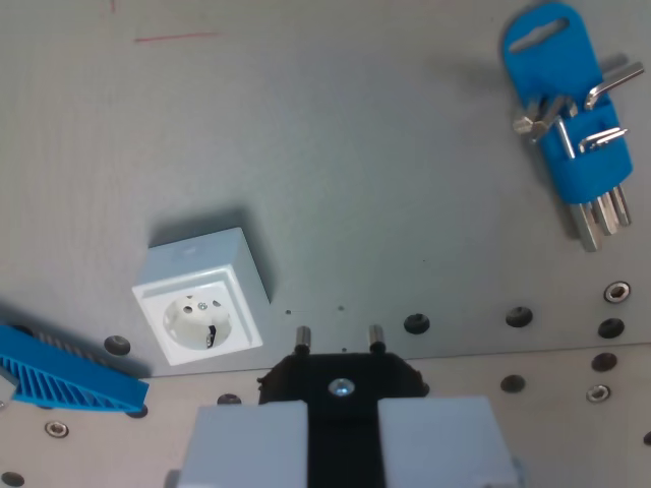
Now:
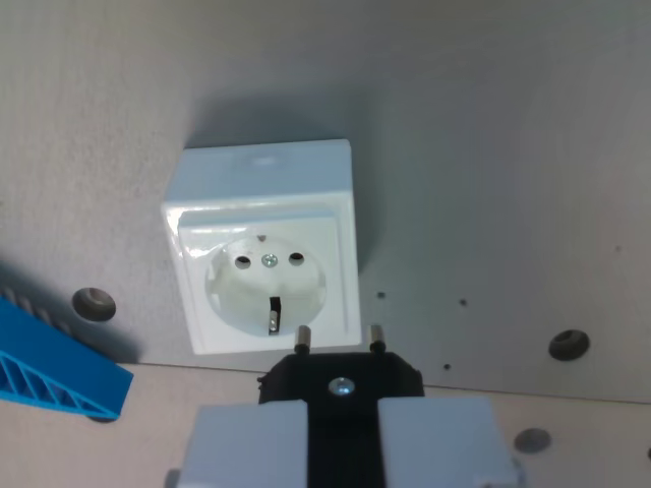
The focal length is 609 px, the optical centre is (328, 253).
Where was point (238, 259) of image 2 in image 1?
[185, 308]
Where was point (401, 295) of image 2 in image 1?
[300, 310]
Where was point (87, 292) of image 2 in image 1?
[113, 338]
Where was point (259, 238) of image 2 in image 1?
[188, 297]
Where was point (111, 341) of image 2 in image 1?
[132, 365]
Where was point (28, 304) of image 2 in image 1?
[79, 351]
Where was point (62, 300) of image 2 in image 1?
[98, 346]
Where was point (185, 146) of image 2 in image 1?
[149, 247]
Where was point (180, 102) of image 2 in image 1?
[139, 224]
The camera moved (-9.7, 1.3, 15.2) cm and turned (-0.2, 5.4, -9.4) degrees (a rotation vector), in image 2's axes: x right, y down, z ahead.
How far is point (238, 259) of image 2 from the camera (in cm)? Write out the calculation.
In image 1: (185, 308)
Lens distortion: small
Corrected for the turn = (185, 308) rotated by (0.2, -5.4, 9.4) degrees = (116, 278)
Parallax in x = 116 - 238 = -122 px
Pixels from centre = 116 - 328 = -212 px
Depth = (focal length * move right - pixels from centre * move ahead) / parallax = (609 * (-9.7) - (-212) * 15.2) / (-122) = (-5907.3 - (-3222.4)) / (-122) = -2684.9 / (-122) = 22.0 cm
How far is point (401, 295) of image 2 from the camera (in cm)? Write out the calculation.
In image 1: (300, 310)
Lens distortion: small
Corrected for the turn = (300, 310) rotated by (0.2, -5.4, 9.4) degrees = (233, 298)
Parallax in x = 233 - 401 = -168 px
Pixels from centre = 233 - 328 = -95 px
Depth = (focal length * move right - pixels from centre * move ahead) / parallax = (609 * (-9.7) - (-95) * 15.2) / (-168) = (-5907.3 - (-1444)) / (-168) = -4463.3 / (-168) = 26.6 cm
